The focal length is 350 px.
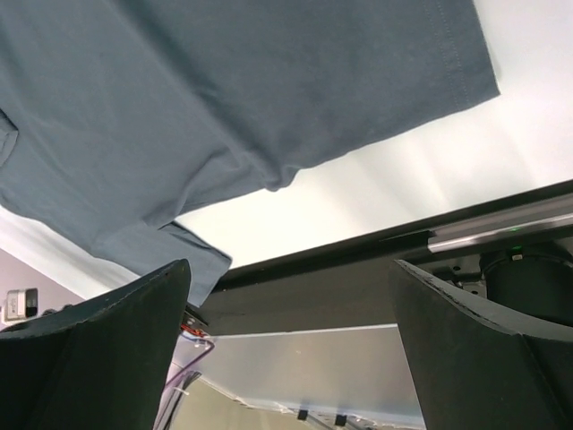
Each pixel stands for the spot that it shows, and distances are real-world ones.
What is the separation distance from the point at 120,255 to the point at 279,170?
0.367 m

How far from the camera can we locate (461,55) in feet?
0.632

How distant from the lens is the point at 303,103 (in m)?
0.252

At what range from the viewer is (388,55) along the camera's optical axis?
21.0 centimetres

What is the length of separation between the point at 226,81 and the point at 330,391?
618 millimetres

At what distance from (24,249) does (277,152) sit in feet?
2.108

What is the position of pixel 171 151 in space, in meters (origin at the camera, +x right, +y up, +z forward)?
(-0.101, 0.058, 0.337)

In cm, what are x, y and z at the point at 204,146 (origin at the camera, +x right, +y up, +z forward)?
(-6.5, 5.9, 31.3)

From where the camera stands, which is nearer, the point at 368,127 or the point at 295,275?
the point at 368,127

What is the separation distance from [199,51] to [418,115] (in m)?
0.157

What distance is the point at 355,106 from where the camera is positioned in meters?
0.236

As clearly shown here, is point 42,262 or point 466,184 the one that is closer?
point 466,184

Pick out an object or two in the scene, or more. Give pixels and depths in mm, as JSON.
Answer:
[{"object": "shirt", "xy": [225, 99], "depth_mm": 270}]

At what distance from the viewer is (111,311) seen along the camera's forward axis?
8.9 centimetres

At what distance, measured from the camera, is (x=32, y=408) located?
6.3 centimetres

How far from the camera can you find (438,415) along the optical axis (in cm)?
10.1

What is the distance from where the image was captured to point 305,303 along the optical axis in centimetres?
45.7

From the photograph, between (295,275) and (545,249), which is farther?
(295,275)
